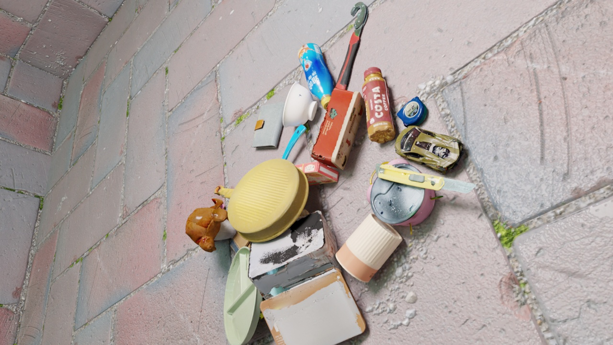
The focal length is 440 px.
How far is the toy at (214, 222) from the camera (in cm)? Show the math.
Edge pixels: (185, 232), (223, 204)
Real size ≈ 12.8 cm
Apparent size = √((223 − 185)² + (232 − 204)²) = 47 px
Depth = focal length × real size / apparent size = 440 × 12.8 / 47 = 119.8 cm
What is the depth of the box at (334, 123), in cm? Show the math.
Edge pixels: (355, 91), (329, 165)
Real size ≈ 17.7 cm
Apparent size = √((355 − 329)² + (165 − 91)²) = 78 px
Depth = focal length × real size / apparent size = 440 × 17.7 / 78 = 99.8 cm
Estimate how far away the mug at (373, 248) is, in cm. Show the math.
Edge pixels: (388, 224), (348, 273)
Real size ≈ 12.3 cm
Apparent size = √((388 − 348)² + (273 − 224)²) = 63 px
Depth = focal length × real size / apparent size = 440 × 12.3 / 63 = 85.9 cm
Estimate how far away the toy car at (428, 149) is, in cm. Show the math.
Edge pixels: (396, 138), (459, 159)
Real size ≈ 12.8 cm
Apparent size = √((459 − 396)² + (159 − 138)²) = 66 px
Depth = focal length × real size / apparent size = 440 × 12.8 / 66 = 85.3 cm
